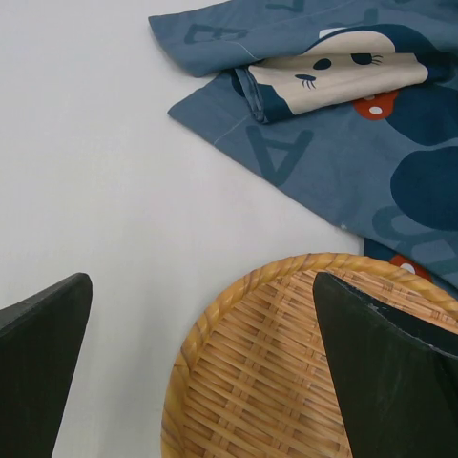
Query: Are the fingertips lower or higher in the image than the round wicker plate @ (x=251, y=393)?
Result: Higher
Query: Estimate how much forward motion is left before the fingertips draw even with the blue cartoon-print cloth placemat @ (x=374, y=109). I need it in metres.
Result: Approximately 0.174 metres
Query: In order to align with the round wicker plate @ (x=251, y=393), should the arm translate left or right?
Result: Right
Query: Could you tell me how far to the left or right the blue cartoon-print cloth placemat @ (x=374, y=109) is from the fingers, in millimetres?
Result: 129 millimetres to the right
